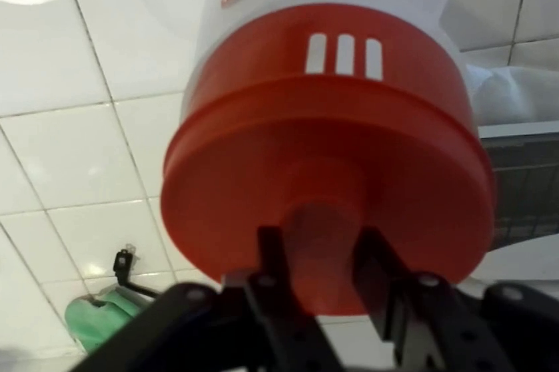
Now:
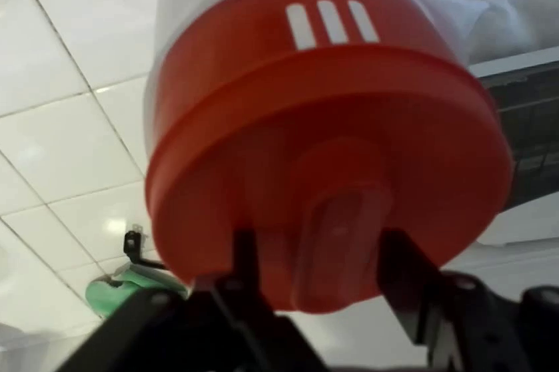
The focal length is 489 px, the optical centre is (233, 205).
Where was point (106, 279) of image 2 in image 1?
[89, 298]
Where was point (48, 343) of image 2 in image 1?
[16, 362]
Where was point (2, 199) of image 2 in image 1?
[4, 198]
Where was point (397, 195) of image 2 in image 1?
moved
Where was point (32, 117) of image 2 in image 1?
[51, 119]
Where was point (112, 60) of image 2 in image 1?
[138, 75]
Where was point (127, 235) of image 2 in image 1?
[119, 253]
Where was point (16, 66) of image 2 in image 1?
[46, 67]
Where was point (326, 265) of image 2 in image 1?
moved
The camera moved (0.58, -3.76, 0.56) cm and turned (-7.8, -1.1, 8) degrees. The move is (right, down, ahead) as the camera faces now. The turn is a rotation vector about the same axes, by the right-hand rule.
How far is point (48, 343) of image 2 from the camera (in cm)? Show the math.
In image 1: (16, 362)
Lens distortion: small
Without the rotation = (16, 362) rotated by (7.8, 1.1, -8) degrees = (53, 317)
Shift in y = 317 - 343 = -26 px
Pixels from centre = 317 - 205 = 112 px
Depth = (focal length · move down - pixels from centre · move ahead) / shift = (489 · (-3.76) - 112 · 0.56) / (-26) = (-1838.64 - 62.72) / (-26) = -1901.36 / (-26) = 73.1 cm
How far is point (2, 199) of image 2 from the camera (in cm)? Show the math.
In image 1: (4, 198)
Lens distortion: small
Without the rotation = (4, 198) rotated by (7.8, 1.1, -8) degrees = (10, 163)
Shift in y = 163 - 199 = -36 px
Pixels from centre = 163 - 205 = -42 px
Depth = (focal length · move down - pixels from centre · move ahead) / shift = (489 · (-3.76) - (-42) · 0.56) / (-36) = (-1838.64 - (-23.52)) / (-36) = -1815.12 / (-36) = 50.4 cm
